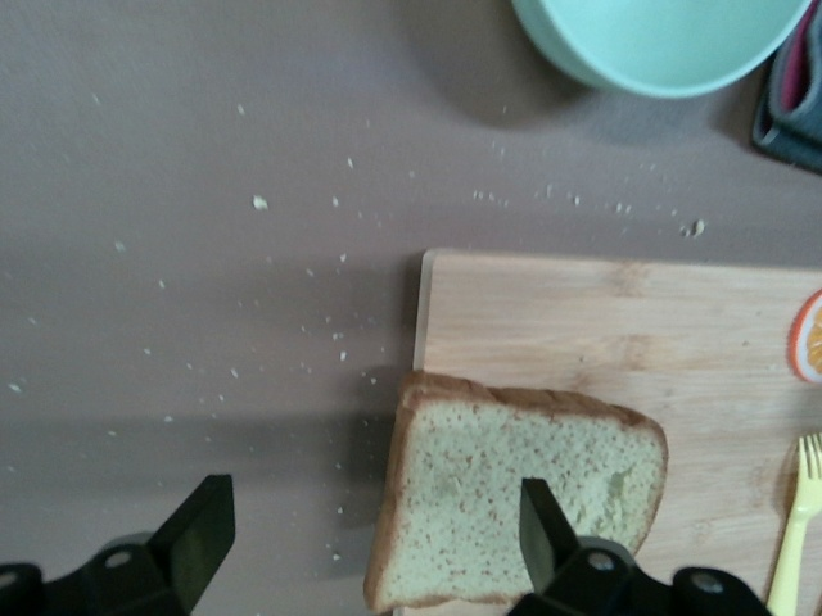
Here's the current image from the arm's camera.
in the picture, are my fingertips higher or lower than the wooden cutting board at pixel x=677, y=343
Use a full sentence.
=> The fingertips are lower in the picture.
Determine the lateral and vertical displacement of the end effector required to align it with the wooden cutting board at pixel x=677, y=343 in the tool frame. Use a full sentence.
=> The in-plane displacement from the gripper axis to the wooden cutting board at pixel x=677, y=343 amounts to 14.5 cm to the right and 3.3 cm up.
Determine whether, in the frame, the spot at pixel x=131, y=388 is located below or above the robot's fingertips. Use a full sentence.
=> The spot at pixel x=131, y=388 appears above the robot's fingertips in the frame.
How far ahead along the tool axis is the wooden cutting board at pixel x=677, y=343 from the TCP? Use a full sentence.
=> The forward offset of the wooden cutting board at pixel x=677, y=343 from the gripper's fingertips along the gripper's axis is 8.9 cm.
